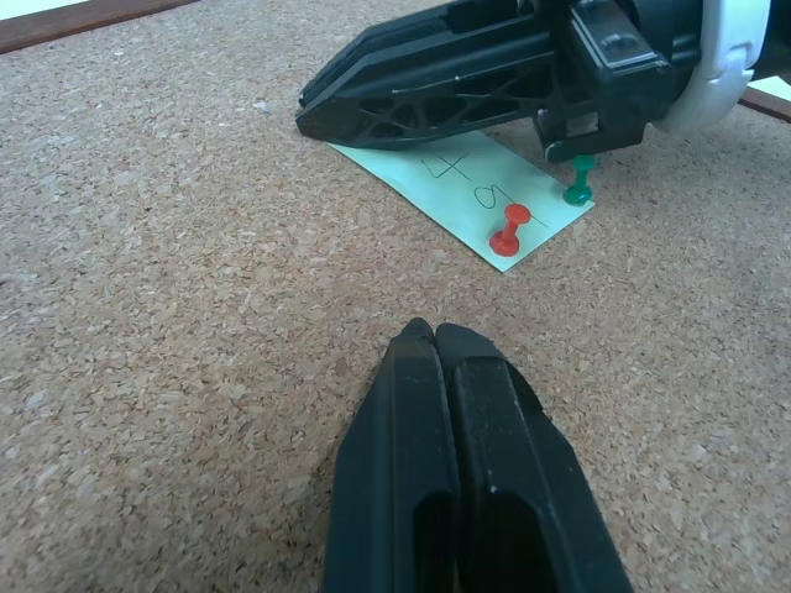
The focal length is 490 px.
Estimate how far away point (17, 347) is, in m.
0.094
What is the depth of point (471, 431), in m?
0.064
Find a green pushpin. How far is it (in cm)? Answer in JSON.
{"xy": [577, 180], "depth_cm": 14.7}
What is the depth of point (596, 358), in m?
0.113
